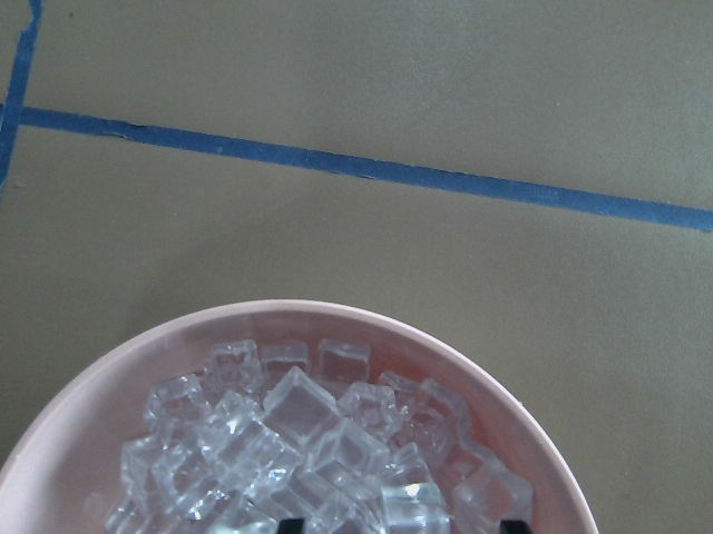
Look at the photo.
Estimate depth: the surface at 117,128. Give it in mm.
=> 271 millimeters
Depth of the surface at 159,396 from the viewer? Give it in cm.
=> 20.9 centimeters
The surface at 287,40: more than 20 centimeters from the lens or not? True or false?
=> True
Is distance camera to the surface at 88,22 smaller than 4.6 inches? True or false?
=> False
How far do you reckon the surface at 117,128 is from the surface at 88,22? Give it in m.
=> 0.061 meters
